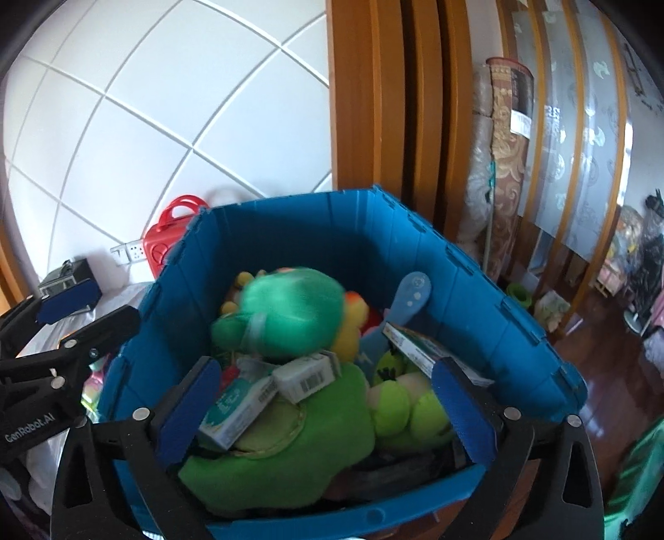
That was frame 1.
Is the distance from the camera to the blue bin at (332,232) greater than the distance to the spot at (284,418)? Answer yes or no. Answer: yes
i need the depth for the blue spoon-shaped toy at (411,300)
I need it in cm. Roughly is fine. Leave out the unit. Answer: 37
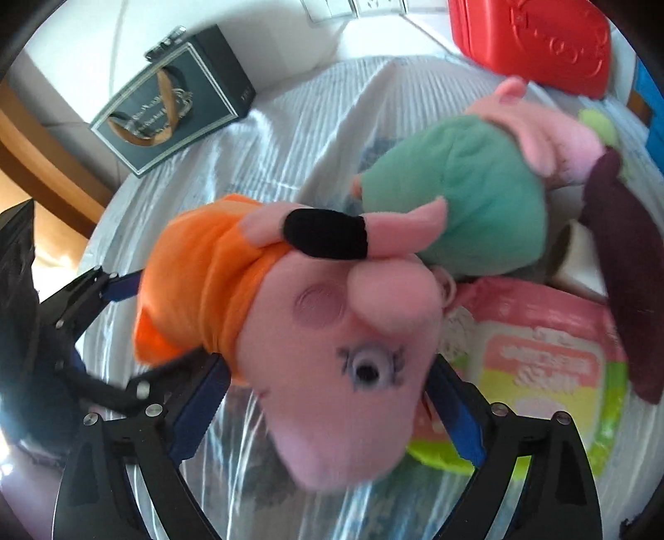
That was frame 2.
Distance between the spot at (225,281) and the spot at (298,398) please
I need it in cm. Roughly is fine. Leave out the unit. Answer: 6
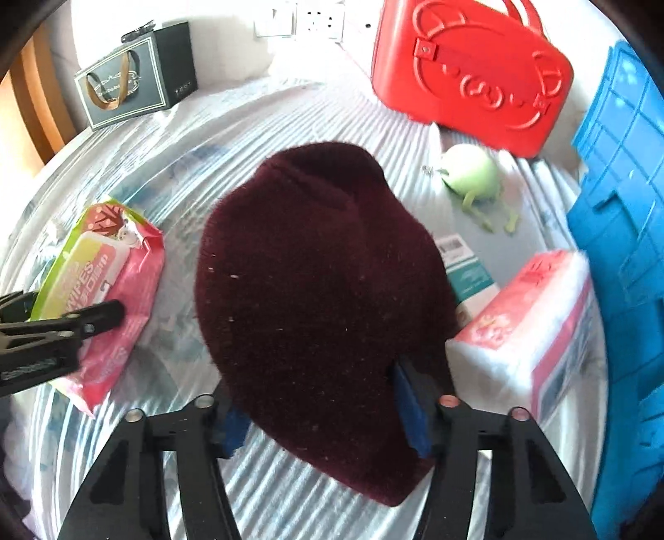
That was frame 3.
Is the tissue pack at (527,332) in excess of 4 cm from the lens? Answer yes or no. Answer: yes
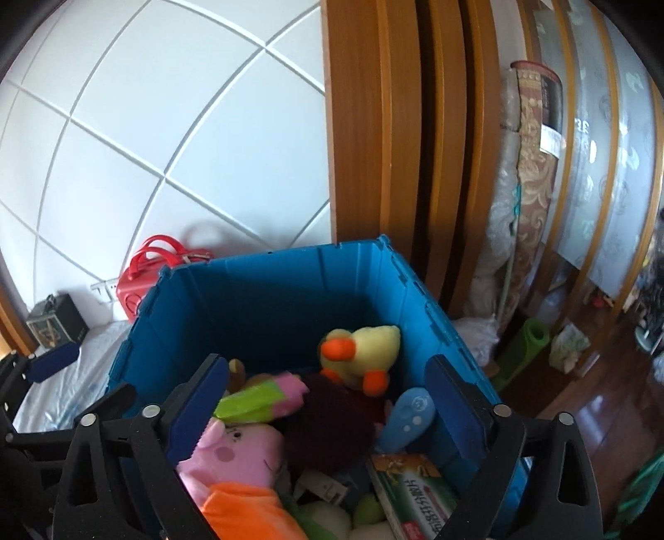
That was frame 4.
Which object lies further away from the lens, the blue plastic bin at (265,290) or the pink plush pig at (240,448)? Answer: blue plastic bin
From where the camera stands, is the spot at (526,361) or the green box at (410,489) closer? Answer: green box at (410,489)
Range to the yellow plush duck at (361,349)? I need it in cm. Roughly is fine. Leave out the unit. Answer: 35
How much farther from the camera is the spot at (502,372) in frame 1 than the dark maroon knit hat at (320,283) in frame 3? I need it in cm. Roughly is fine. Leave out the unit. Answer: 12
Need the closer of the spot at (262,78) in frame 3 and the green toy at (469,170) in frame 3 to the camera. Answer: green toy at (469,170) in frame 3
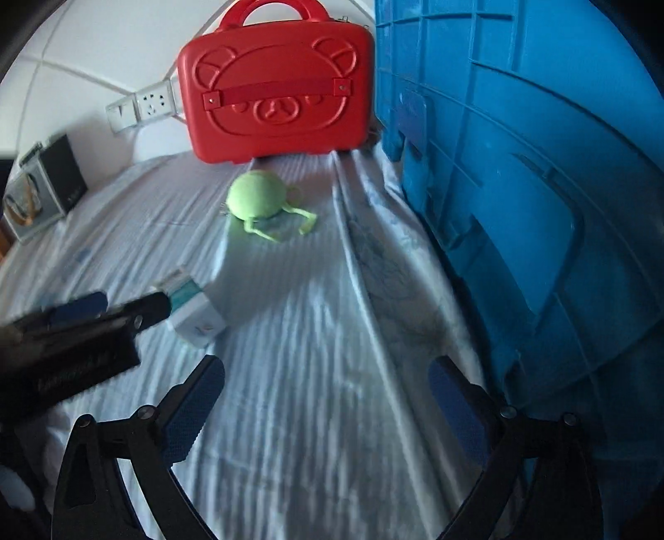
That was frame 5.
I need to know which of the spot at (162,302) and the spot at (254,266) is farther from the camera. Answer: spot at (254,266)
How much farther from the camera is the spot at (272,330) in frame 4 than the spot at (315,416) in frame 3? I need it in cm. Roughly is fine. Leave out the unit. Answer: 42
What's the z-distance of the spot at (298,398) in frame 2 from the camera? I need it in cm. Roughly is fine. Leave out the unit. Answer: 8
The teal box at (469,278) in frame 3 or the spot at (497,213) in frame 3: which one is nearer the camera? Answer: teal box at (469,278) in frame 3
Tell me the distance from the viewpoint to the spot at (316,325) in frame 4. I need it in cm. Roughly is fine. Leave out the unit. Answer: 51
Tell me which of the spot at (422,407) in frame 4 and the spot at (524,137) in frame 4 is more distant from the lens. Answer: spot at (524,137) in frame 4
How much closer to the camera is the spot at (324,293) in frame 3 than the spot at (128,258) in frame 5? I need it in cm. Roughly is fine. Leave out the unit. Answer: 15
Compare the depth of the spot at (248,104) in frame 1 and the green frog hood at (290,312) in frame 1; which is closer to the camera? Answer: green frog hood at (290,312) in frame 1
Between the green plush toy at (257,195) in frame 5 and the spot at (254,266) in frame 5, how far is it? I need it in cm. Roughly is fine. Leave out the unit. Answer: 8
